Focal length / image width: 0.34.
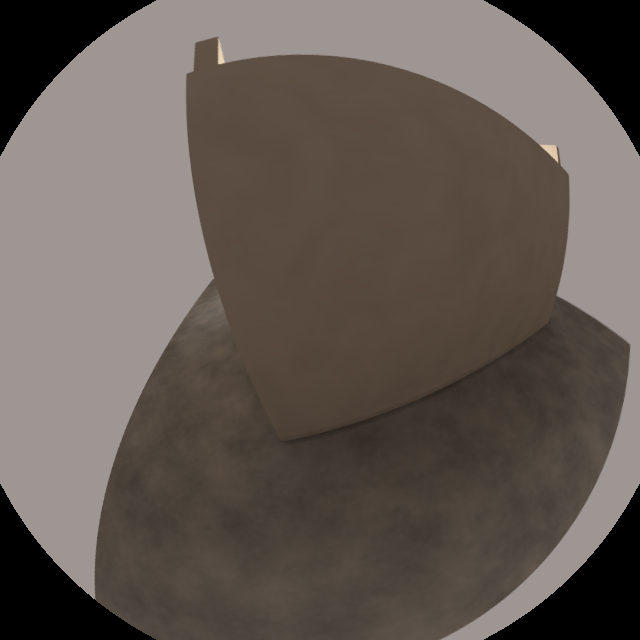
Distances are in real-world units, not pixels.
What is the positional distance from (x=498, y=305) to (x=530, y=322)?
0.904m

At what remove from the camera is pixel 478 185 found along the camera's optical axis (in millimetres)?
694

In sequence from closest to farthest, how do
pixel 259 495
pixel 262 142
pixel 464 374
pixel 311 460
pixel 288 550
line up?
pixel 262 142, pixel 288 550, pixel 259 495, pixel 311 460, pixel 464 374

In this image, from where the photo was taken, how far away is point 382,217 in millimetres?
693

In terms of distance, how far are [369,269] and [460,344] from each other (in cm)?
84.3

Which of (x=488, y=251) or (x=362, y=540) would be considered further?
(x=488, y=251)

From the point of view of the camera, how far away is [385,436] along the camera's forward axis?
3.567 ft

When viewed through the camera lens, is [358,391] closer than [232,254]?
No

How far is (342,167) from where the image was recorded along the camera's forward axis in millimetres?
583

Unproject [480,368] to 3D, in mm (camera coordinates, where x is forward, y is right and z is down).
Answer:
(1369, 1282, 387)

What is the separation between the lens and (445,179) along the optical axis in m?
0.660

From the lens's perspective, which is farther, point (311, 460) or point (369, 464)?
point (311, 460)

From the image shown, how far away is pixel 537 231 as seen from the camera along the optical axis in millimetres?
918

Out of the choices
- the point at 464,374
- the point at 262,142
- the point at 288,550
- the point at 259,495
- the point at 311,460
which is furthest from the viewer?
the point at 464,374

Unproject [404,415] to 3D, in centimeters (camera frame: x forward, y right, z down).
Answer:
(118.9, 52.6, 59.5)

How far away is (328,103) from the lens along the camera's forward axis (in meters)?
0.458

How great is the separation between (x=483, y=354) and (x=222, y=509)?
6.448ft

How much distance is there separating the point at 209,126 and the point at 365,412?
150.8 cm

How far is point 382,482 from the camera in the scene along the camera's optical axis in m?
0.844

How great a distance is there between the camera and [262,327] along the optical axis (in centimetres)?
78.0

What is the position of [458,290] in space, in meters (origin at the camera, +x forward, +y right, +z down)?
(0.935, 0.701, -0.149)

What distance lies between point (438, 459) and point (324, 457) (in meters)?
0.633

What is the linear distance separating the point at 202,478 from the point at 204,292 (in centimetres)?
383.5
